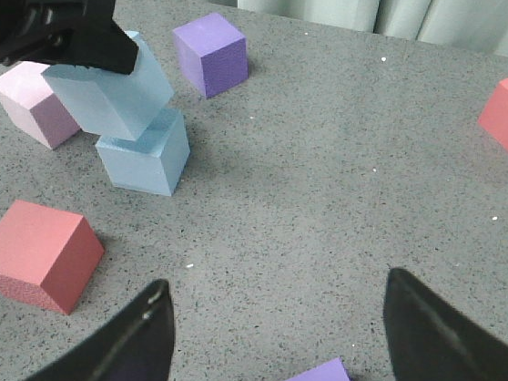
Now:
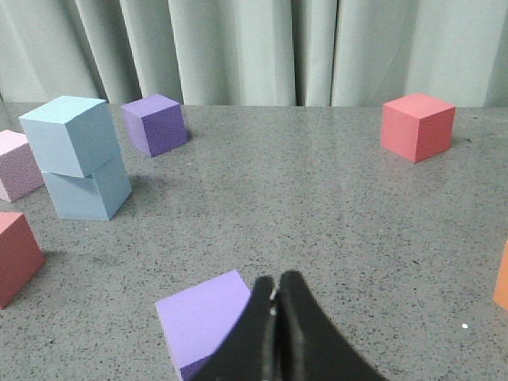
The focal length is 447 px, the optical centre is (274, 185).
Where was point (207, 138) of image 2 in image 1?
[269, 74]
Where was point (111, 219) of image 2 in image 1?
[171, 195]
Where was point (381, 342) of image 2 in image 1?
out of view
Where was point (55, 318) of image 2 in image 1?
hidden
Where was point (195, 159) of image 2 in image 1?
[258, 110]
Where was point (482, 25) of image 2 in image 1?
out of view
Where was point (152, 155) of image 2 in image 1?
[208, 97]
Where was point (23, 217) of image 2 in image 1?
[83, 222]
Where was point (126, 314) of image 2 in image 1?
[201, 342]
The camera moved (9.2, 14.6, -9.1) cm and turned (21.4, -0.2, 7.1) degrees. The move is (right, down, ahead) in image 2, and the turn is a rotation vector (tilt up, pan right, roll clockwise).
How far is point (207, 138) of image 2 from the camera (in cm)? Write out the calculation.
Match in image 1: (269, 74)
Lens distortion: small
Corrected for the turn = (269, 74) rotated by (-21.4, 0.2, -7.1) degrees = (268, 244)
Shift in y = 244 − 138 = 106 px
Pixels from centre = 244 − 185 = 59 px
Depth = (focal length × move down − pixels from centre × move ahead) / shift = (447 × 14.6 − 59 × (-9.1)) / 106 = (6526.2 − (-536.9)) / 106 = 7063.1 / 106 = 66.6 cm
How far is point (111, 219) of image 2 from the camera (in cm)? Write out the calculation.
Match in image 1: (171, 195)
Lens distortion: small
Corrected for the turn = (171, 195) rotated by (-21.4, 0.2, -7.1) degrees = (177, 386)
Shift in y = 386 − 219 = 167 px
Pixels from centre = 386 − 185 = 201 px
Depth = (focal length × move down − pixels from centre × move ahead) / shift = (447 × 14.6 − 201 × (-9.1)) / 167 = (6526.2 − (-1829.1)) / 167 = 8355.3 / 167 = 50.0 cm
